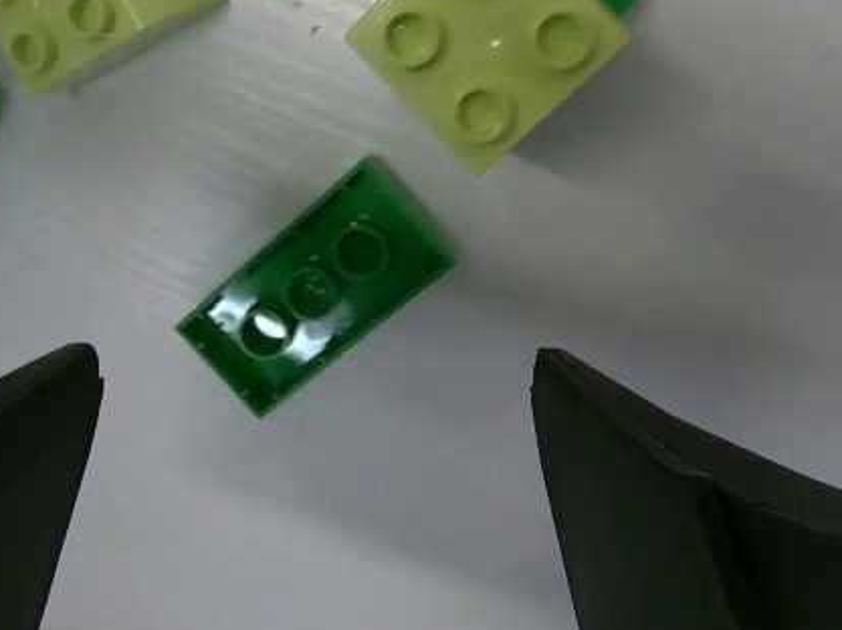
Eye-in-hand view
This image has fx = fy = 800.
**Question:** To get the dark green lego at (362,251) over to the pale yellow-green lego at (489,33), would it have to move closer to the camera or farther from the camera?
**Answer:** closer

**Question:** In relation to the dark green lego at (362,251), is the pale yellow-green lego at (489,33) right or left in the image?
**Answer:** right

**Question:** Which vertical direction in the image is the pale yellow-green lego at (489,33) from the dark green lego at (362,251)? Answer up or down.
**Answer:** up

